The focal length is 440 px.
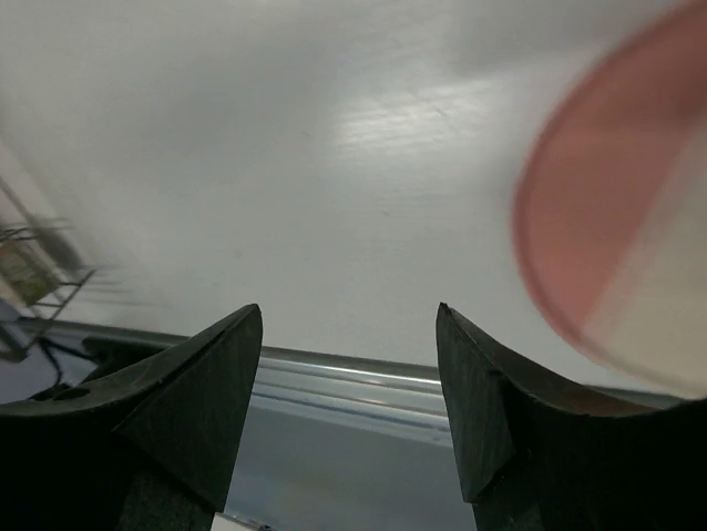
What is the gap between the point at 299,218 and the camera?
0.31m

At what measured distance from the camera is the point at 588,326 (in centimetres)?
25.2

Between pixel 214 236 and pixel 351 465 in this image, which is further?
pixel 351 465

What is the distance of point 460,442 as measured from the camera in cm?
11.3

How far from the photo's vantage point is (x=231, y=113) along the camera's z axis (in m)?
0.28

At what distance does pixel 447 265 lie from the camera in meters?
0.28

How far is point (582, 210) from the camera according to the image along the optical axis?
8.32 inches

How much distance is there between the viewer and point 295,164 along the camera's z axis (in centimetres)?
28.3

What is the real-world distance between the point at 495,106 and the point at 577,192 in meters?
0.06

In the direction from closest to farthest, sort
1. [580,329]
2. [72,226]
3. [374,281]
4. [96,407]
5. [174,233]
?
[96,407] < [580,329] < [374,281] < [174,233] < [72,226]

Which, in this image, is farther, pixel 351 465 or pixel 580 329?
pixel 351 465

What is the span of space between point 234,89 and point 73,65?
0.15 m

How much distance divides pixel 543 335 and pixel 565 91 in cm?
15.0

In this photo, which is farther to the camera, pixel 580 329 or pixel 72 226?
pixel 72 226

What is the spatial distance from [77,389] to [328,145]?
0.21 m

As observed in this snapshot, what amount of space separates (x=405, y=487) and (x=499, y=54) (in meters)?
0.45

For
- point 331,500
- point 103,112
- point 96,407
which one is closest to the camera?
point 96,407

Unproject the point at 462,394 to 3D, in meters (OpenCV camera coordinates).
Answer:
(0.028, 0.032, 0.109)

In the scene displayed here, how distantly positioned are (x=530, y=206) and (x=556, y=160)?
0.03 metres

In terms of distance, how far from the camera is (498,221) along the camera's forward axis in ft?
0.79

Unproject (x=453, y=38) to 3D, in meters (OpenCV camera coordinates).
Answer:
(0.046, -0.104, 0.196)

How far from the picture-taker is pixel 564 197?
21.2 cm

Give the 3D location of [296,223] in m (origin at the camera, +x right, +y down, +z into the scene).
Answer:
(-0.041, -0.030, 0.315)
